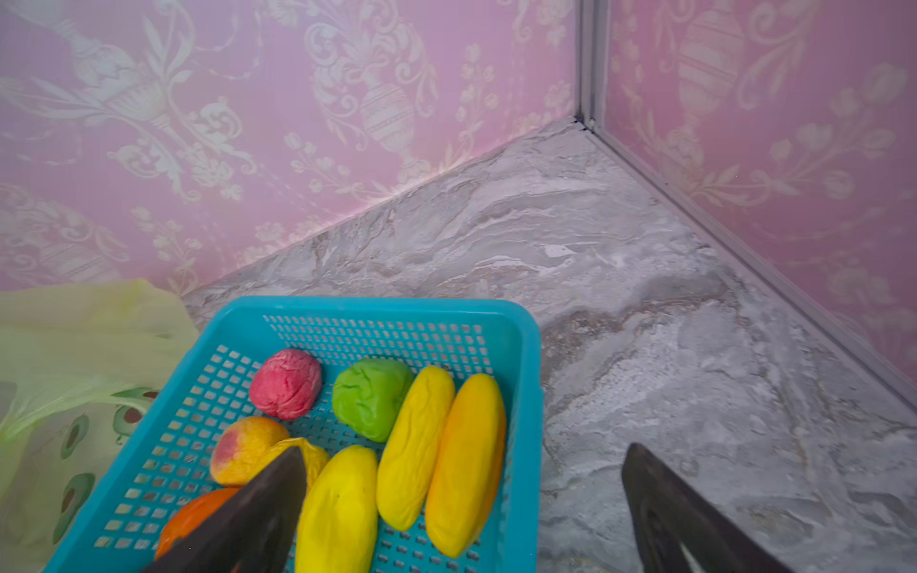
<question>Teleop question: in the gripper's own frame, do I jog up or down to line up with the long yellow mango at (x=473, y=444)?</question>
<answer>down</answer>
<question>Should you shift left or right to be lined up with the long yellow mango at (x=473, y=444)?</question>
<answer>right</answer>
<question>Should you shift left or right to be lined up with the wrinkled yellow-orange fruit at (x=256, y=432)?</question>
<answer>left</answer>
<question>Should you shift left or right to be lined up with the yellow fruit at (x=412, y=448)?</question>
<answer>left</answer>
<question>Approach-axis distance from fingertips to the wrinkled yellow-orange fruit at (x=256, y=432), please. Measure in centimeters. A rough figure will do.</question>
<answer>16</answer>
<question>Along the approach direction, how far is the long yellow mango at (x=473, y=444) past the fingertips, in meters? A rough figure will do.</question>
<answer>0.11</answer>
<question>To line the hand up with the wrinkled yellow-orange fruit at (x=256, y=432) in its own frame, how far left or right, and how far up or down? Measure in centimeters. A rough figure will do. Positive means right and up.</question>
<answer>(-19, -18)</answer>
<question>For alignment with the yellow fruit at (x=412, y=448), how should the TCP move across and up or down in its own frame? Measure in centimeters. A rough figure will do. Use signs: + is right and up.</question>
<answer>(-4, -15)</answer>
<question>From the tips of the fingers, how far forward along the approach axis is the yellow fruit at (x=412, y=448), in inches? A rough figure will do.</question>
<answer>5</answer>
